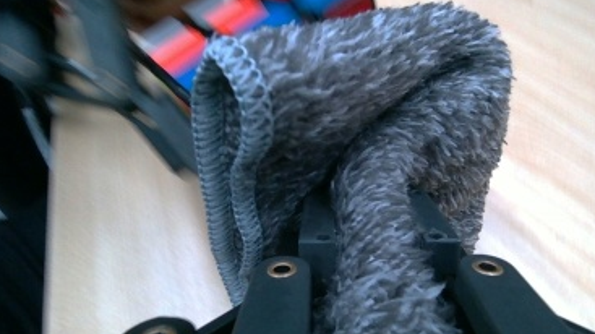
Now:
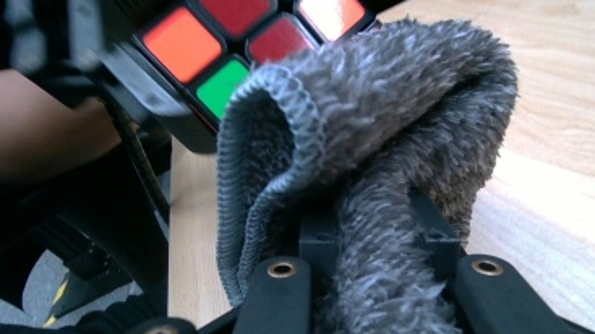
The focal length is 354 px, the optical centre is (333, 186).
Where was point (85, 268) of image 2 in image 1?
out of view
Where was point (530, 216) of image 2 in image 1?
hidden
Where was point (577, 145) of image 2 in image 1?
[517, 133]
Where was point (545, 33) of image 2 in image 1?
[500, 12]
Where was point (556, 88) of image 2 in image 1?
hidden
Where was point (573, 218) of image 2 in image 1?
[505, 203]
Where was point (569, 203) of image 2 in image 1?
[504, 188]
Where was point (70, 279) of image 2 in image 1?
out of view
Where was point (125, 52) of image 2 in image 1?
out of view
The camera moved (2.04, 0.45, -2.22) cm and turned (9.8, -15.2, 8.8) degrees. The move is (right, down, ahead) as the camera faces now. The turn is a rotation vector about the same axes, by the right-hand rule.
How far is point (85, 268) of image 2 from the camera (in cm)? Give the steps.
In image 1: out of view, so can't triangulate
Estimated depth ~ 105.5 cm
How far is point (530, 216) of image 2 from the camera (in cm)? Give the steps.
In image 1: hidden, so can't triangulate
Estimated depth ~ 18.9 cm
